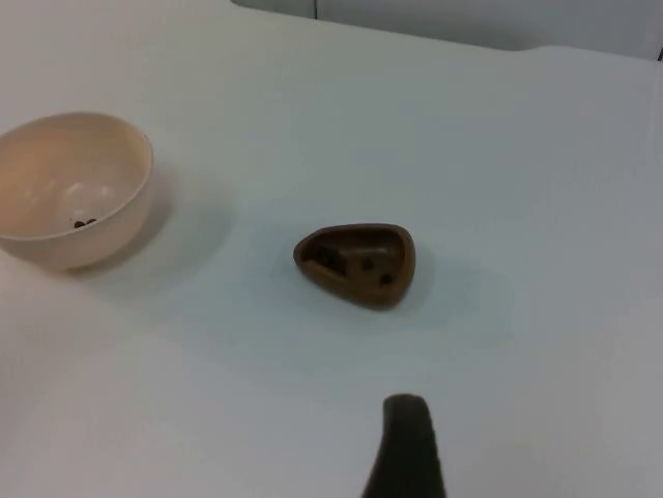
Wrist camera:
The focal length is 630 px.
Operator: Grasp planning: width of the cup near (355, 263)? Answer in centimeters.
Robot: Approximately 6.3 cm
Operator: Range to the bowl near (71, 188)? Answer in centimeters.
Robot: Approximately 55.7 cm
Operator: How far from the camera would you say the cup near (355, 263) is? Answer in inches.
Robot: Approximately 19.2 in
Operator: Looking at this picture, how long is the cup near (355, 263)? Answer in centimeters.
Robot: Approximately 8.8 cm
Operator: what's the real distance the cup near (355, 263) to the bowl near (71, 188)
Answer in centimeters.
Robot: Approximately 26.4 cm
